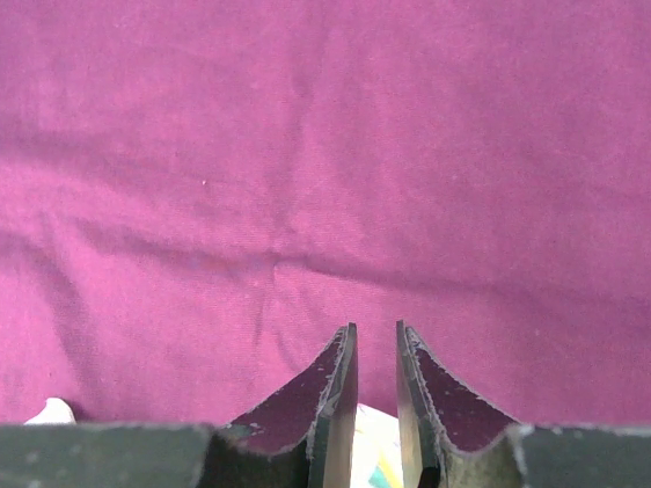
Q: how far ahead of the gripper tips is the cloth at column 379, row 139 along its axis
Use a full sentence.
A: The gripper's remaining advance to be level with the cloth at column 379, row 139 is 12.6 cm.
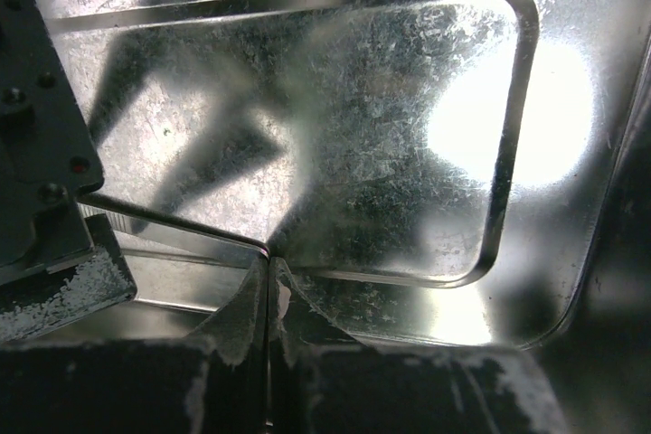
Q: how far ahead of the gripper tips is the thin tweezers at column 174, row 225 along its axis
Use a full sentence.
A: The gripper's remaining advance to be level with the thin tweezers at column 174, row 225 is 2.3 cm.
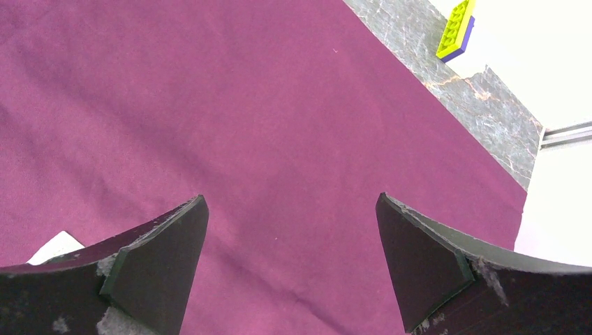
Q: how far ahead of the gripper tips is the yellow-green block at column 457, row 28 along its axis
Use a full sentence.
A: The gripper's remaining advance to be level with the yellow-green block at column 457, row 28 is 32.3 cm.
